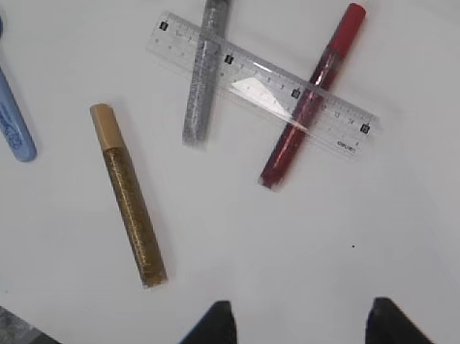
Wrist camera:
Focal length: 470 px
### The gold glue stick at pixel x=124, y=183 — how far ahead of the fingertips along the approach axis? A rough figure will do.
I'd say 21 centimetres.

### Is the gap between the fingertips and the ruler at pixel x=342, y=128 smaller than 50 centimetres?
yes

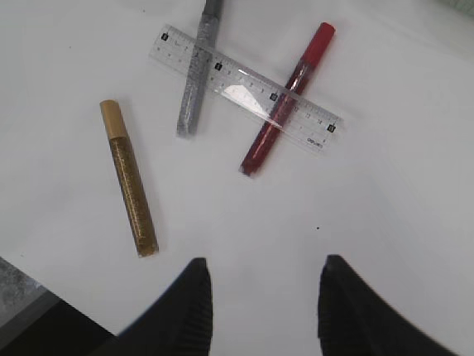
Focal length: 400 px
### The silver glue pen at pixel x=208, y=26 — how far ahead of the fingertips along the approach axis? A rough figure will do.
I'd say 24 centimetres.

### Is the gap between the fingertips and the ruler at pixel x=311, y=126 smaller than 10 centimetres?
no

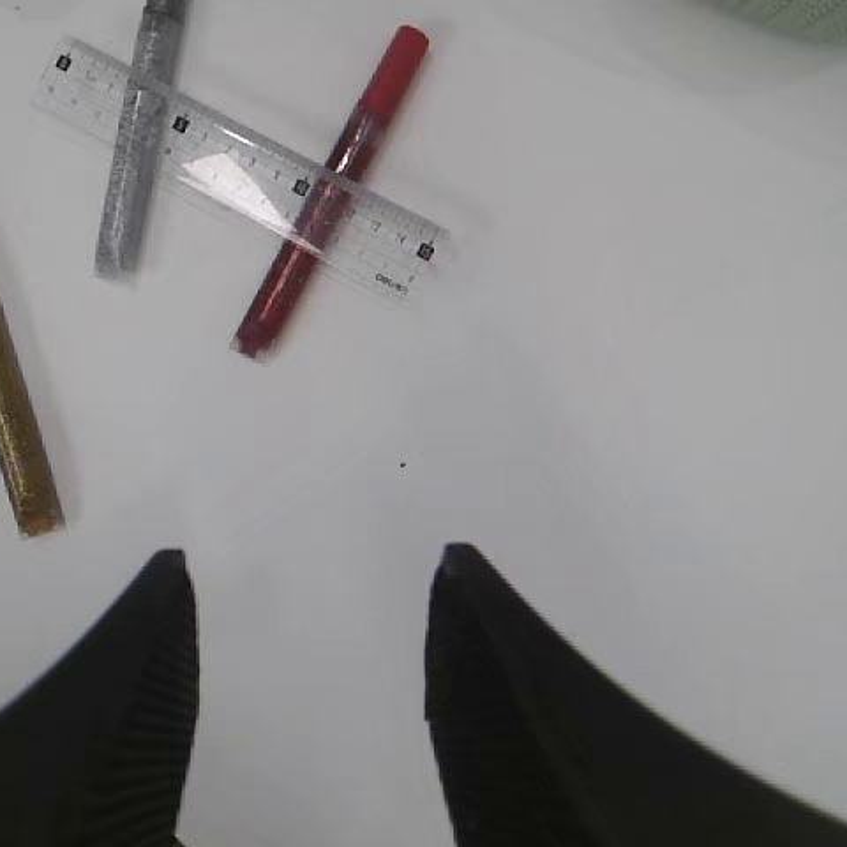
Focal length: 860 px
### The ruler at pixel x=383, y=247 — how far ahead of the fingertips along the approach axis? A rough figure will do.
I'd say 20 centimetres.

### Is the gap between the fingertips and the red glue pen at pixel x=293, y=269 smaller than 8.3 centimetres?
no

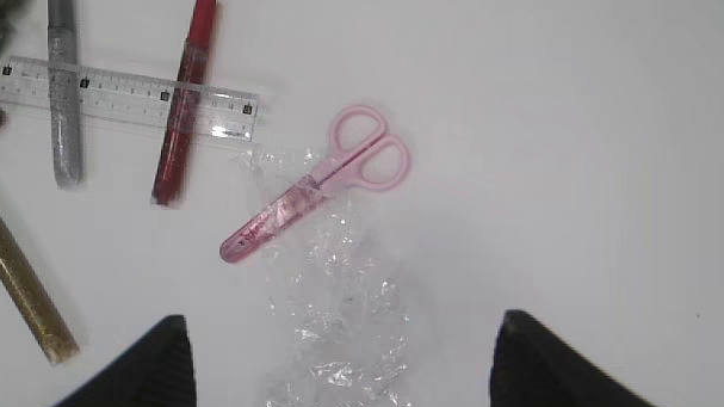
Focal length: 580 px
### The gold glue stick at pixel x=28, y=294 — how far ahead of the fingertips along the approach axis? A rough figure will do.
I'd say 19 centimetres.

### Is the gap between the fingertips and the plastic sheet at pixel x=338, y=399 smaller than 10 centimetres?
no

